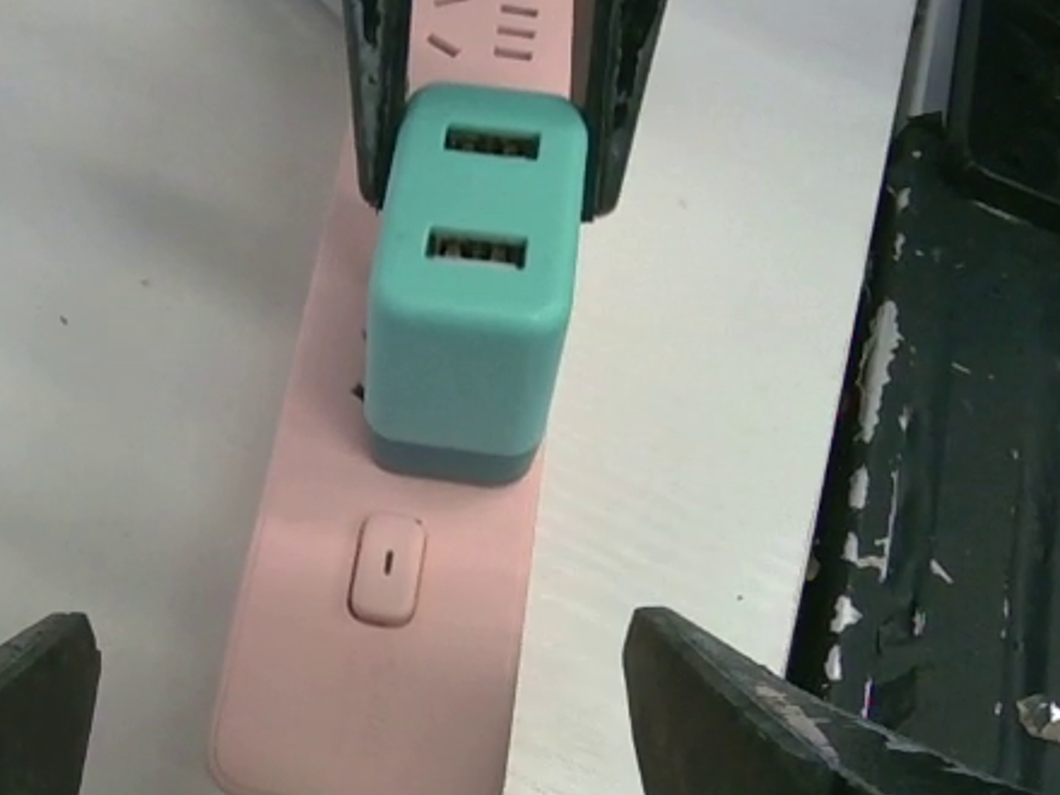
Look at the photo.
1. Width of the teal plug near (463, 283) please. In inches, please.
Around 1.0in
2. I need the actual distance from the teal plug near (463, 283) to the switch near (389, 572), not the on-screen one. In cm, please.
Around 4.5cm
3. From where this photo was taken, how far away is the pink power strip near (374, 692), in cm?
Around 14.8cm
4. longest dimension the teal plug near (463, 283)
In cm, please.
Around 5.3cm
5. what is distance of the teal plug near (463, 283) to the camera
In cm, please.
Around 13.0cm
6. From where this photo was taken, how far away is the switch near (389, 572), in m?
Around 0.153m
